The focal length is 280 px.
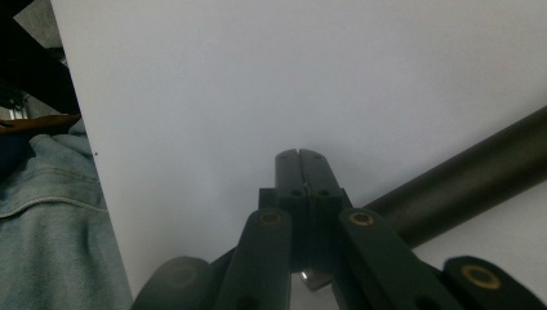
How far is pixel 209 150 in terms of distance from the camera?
0.430 feet

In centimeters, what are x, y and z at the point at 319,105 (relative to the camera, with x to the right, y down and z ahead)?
(2.0, -2.1, 12.0)

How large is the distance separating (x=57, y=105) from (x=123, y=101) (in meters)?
0.360

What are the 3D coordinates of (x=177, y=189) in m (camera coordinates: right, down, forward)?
(-0.045, 0.016, 0.132)

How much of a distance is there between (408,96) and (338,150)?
3.4 cm

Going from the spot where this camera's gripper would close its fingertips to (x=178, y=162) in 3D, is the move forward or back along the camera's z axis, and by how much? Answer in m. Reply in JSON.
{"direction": "forward", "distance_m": 0.022}

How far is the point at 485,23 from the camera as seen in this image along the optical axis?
0.354ft

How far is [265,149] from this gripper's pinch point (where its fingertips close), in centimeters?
1.9

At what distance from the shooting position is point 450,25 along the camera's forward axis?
11.1 cm

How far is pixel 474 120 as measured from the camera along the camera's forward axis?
0.102 meters

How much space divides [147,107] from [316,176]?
0.106 metres

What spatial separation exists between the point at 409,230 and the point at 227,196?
74 millimetres

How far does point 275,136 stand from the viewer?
12.3cm

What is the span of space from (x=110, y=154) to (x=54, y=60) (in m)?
0.342

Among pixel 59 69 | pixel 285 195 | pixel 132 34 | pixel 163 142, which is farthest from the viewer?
pixel 59 69

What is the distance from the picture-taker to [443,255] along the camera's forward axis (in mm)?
93

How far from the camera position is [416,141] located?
0.106m

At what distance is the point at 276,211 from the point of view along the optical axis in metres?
0.075

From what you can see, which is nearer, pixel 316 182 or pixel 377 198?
pixel 316 182

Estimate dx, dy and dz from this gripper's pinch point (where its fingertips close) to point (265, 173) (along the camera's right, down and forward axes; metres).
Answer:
(-0.012, 0.002, 0.008)

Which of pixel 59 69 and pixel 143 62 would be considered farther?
pixel 59 69

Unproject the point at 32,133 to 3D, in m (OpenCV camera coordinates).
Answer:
(-0.270, -0.023, 0.313)

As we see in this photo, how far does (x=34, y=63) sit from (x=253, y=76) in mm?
382

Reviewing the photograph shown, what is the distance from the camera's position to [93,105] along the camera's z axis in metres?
0.158

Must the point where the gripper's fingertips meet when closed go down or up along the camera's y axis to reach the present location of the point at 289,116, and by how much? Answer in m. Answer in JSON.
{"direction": "up", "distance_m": 0.023}

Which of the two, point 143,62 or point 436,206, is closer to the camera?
point 436,206

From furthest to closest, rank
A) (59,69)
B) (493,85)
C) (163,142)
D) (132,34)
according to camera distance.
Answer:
(59,69) → (132,34) → (163,142) → (493,85)
